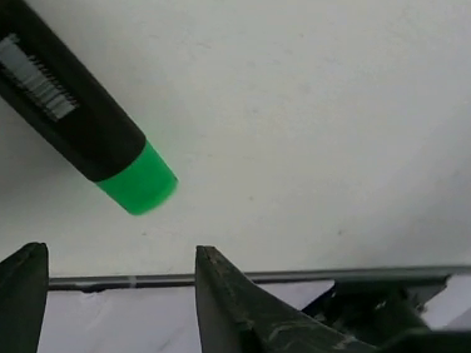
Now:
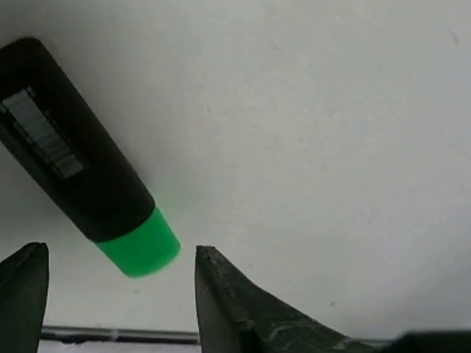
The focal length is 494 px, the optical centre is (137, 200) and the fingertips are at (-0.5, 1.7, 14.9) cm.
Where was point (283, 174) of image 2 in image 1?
[267, 100]
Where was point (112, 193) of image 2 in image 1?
[102, 129]
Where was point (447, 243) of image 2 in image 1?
[443, 158]
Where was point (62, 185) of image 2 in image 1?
[55, 126]
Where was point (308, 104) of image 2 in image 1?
[279, 27]
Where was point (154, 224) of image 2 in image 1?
[148, 159]
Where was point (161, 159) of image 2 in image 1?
[146, 95]
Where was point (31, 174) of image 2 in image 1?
[26, 118]
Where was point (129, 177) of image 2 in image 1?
[117, 113]
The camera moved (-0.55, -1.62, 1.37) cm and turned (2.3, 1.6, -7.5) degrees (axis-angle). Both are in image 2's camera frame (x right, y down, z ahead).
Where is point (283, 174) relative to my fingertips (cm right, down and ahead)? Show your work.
In image 1: (267, 100)
Lens distortion: small
Corrected for the turn = (267, 100) rotated by (-2.3, -1.6, 7.5) degrees = (262, 138)
Parallax in y = 138 − 174 = -36 px
Pixels from centre = 138 − 200 = -62 px
Depth = (focal length × move down − pixels from centre × move ahead) / parallax = (494 × (-1.62) − (-62) × 1.37) / (-36) = (-800.28 − (-84.94)) / (-36) = -715.34 / (-36) = 19.9 cm
Right of the camera = (x − centre x) × depth / focal length = (283 − 137) × 19.9 / 494 = 5.9 cm
Down from the camera = (y − centre y) × depth / focal length = (174 − 200) × 19.9 / 494 = -1.0 cm
Offset = (right, down, depth) − fingertips = (5.9, -1.0, 19.9) − (-0.5, 1.7, 14.9) = (6.4, -2.7, 5.0) cm
Is that point where the fingertips would close? no
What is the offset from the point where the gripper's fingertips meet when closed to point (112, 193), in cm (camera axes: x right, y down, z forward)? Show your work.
In image 1: (102, 129)
Lens distortion: small
Corrected for the turn = (102, 129) rotated by (-2.3, -1.6, 7.5) degrees = (97, 144)
Parallax in y = 144 − 193 = -49 px
Pixels from centre = 144 − 200 = -56 px
Depth = (focal length × move down − pixels from centre × move ahead) / parallax = (494 × (-1.62) − (-56) × 1.37) / (-49) = (-800.28 − (-76.72)) / (-49) = -723.56 / (-49) = 14.8 cm
Right of the camera = (x − centre x) × depth / focal length = (112 − 137) × 14.8 / 494 = -0.7 cm
Down from the camera = (y − centre y) × depth / focal length = (193 − 200) × 14.8 / 494 = -0.2 cm
Offset = (right, down, depth) − fingertips = (-0.7, -0.2, 14.8) − (-0.5, 1.7, 14.9) = (-0.2, -1.9, -0.1) cm
Is that point where the fingertips would close? maybe
